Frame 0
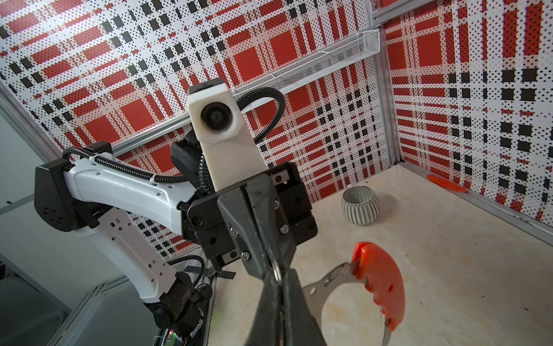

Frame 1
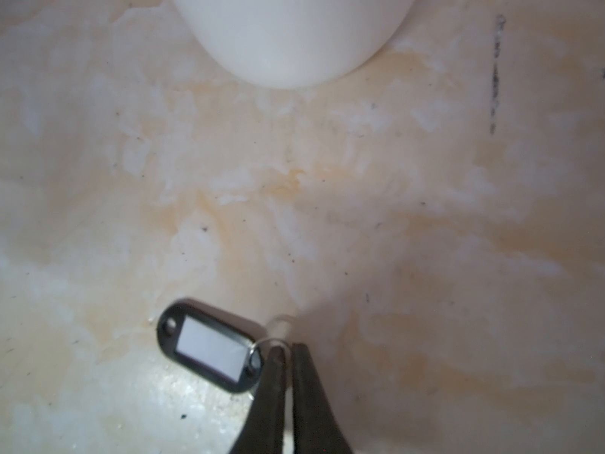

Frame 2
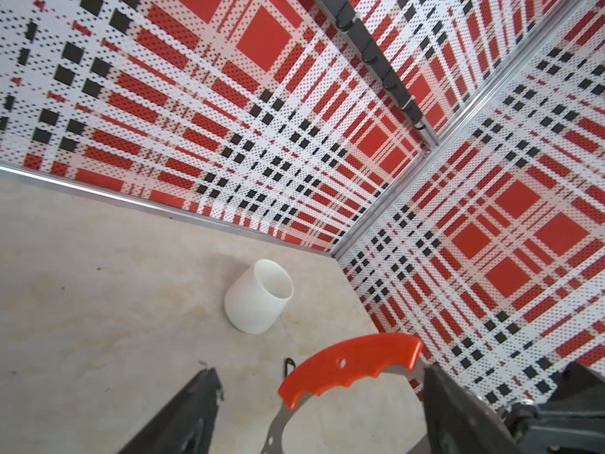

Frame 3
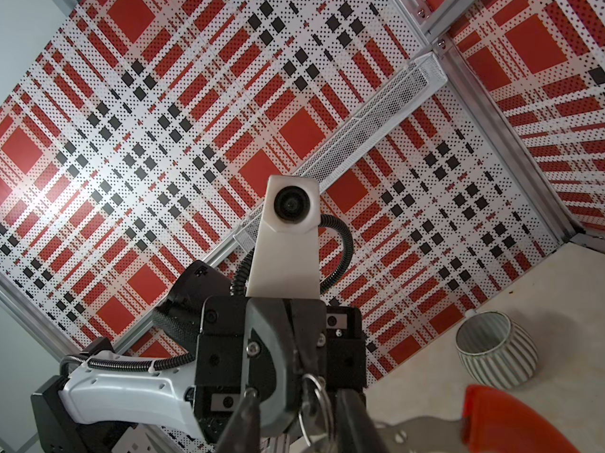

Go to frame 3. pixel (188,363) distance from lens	13.3 inches
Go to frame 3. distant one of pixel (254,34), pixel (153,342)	Pixel (153,342)
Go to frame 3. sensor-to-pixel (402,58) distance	24.7 inches
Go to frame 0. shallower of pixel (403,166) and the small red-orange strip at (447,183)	The small red-orange strip at (447,183)
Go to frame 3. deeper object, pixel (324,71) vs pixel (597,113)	Pixel (324,71)
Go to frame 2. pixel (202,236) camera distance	22.6 inches
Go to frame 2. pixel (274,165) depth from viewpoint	26.1 inches
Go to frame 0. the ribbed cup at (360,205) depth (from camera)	20.9 inches
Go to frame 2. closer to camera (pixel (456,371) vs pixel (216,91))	Pixel (216,91)
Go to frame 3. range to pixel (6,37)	25.9 inches
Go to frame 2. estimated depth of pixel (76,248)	15.5 inches
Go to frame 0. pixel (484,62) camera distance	15.8 inches
